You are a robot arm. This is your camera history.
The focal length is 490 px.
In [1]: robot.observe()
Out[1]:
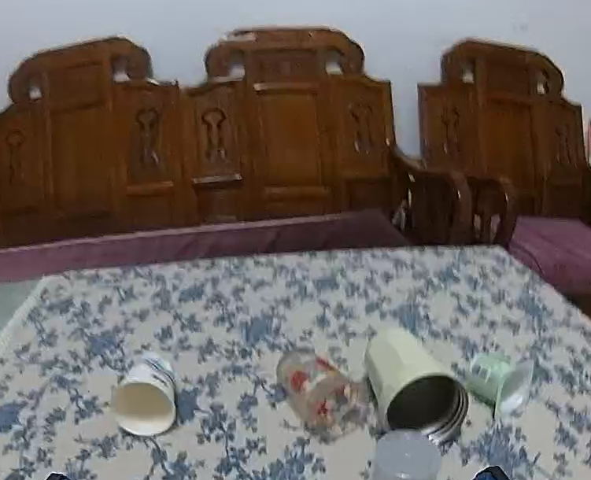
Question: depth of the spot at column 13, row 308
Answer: ~78.2 centimetres

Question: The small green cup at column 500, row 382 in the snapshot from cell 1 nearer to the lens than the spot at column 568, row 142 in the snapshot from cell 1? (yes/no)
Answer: yes

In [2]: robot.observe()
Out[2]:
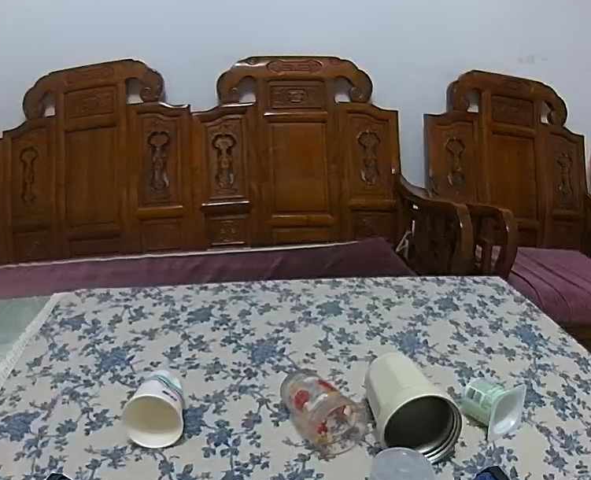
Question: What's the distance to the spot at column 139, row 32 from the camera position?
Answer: ~154.2 centimetres

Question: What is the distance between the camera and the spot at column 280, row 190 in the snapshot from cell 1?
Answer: ~159.1 centimetres

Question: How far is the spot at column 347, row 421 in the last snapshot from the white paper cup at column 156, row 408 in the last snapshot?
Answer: ~22.1 centimetres

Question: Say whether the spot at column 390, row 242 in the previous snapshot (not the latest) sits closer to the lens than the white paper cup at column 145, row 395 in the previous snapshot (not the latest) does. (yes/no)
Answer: no

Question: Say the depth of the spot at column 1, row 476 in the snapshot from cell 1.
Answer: ~39.7 centimetres

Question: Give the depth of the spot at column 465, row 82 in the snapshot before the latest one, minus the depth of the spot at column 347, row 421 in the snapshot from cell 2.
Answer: 108.6 centimetres

